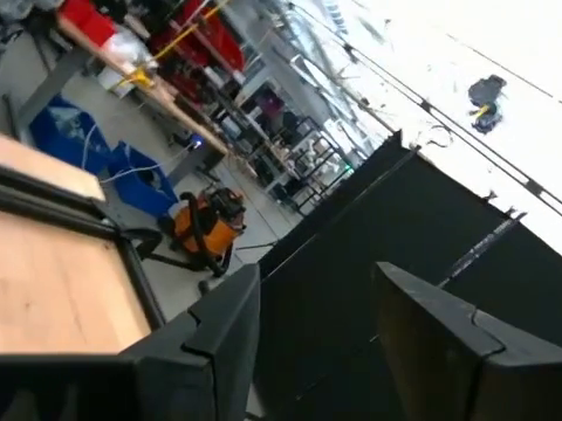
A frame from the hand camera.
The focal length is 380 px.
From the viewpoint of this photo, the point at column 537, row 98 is 3.44 meters away.
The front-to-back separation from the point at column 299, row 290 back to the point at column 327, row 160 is 2.37 meters.
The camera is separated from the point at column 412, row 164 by 2.55 meters.
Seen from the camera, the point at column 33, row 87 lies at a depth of 2.65 meters.
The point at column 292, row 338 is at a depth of 2.36 meters.
